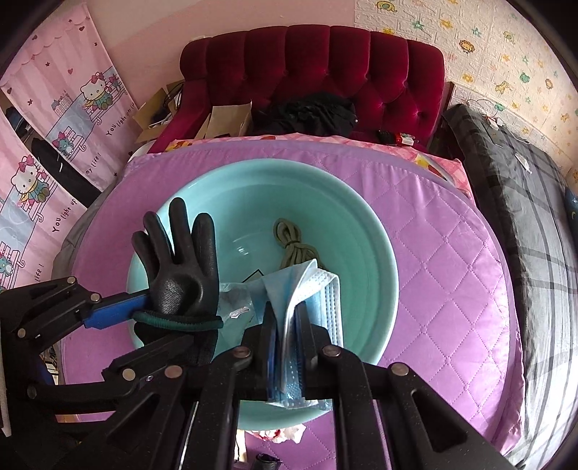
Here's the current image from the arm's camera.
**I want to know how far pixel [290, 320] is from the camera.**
about 102 mm

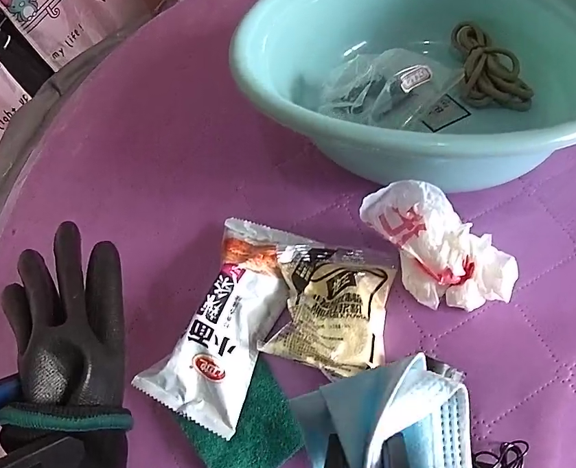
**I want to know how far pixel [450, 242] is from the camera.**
about 213 mm

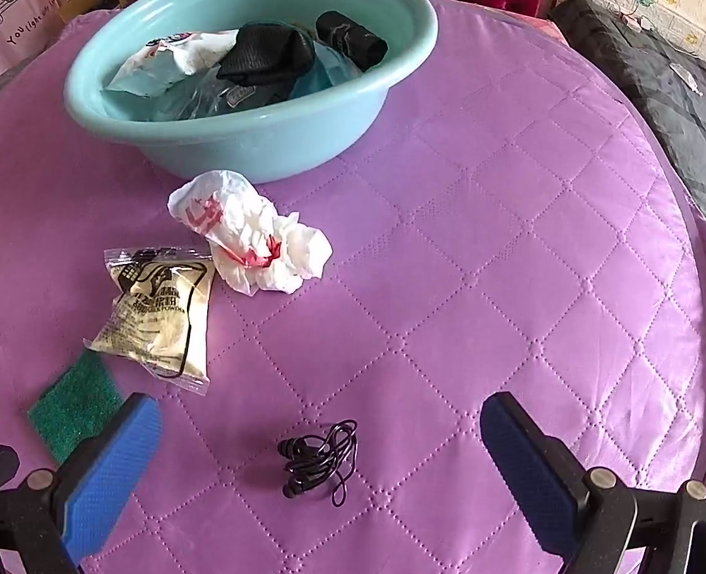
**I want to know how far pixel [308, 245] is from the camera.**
about 205 mm

